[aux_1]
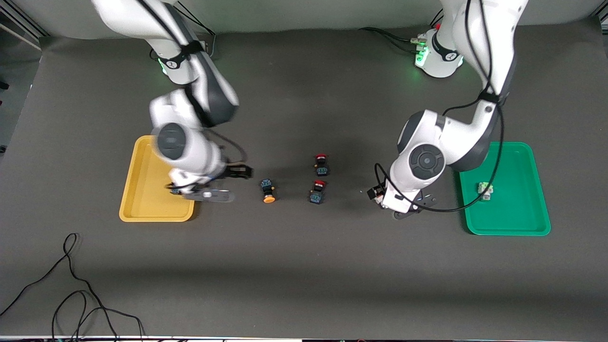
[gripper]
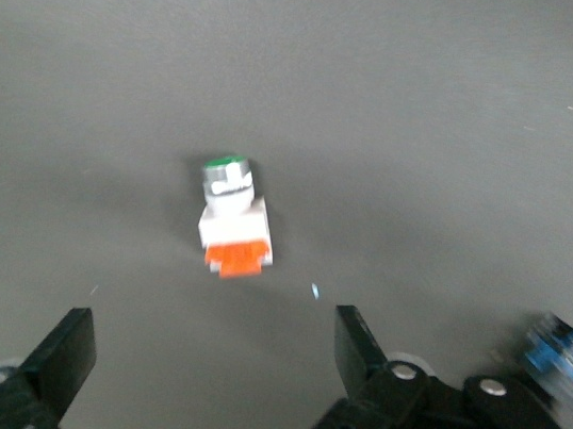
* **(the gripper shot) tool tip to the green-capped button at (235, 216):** 7.7 centimeters
